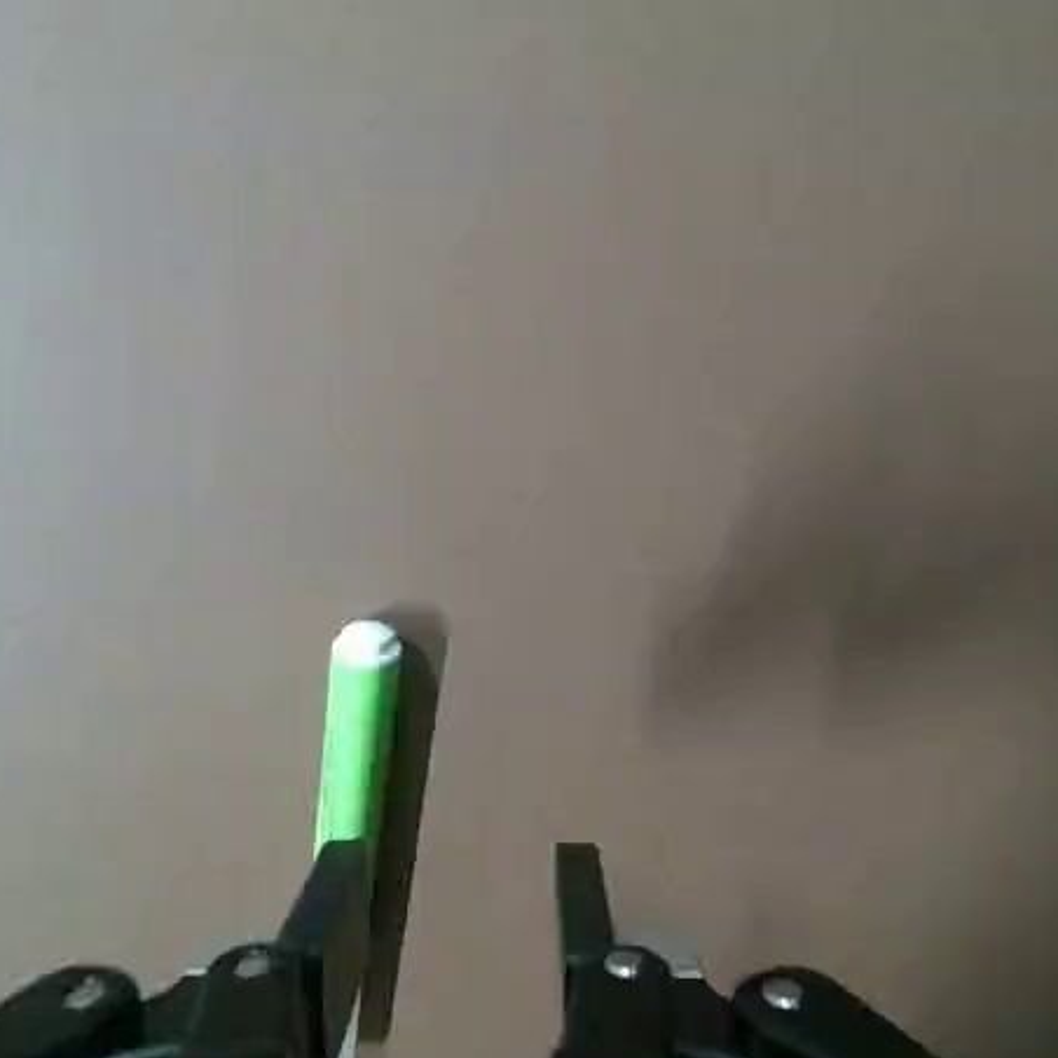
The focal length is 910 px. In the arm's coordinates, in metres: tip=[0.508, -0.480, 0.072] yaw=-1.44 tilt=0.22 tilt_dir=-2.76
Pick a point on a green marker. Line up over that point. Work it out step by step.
Green marker: pixel (359, 752)
Spot straight below the gripper: (462, 705)
Offset right in the image ≈ -0.024 m
Offset up in the image ≈ -0.006 m
Image right, in the arm's axes = (cos(yaw), sin(yaw)) = (cos(-1.44), sin(-1.44)) = (0.130, -0.991)
Image up, in the arm's axes = (-sin(yaw), cos(yaw)) = (0.991, 0.130)
Move = offset right × image right + offset up × image up = -0.024 × (0.130, -0.991) + (-0.006) × (0.991, 0.130) = (-0.009, 0.023) m
Target = tip + move = (0.508, -0.480) + (-0.009, 0.023) = (0.499, -0.457) m
Length of the move = √((-0.009)² + 0.023²) = 0.025 m
Lined up before the move (within 0.02 m)? 0.025 ≥ 0.02, so no
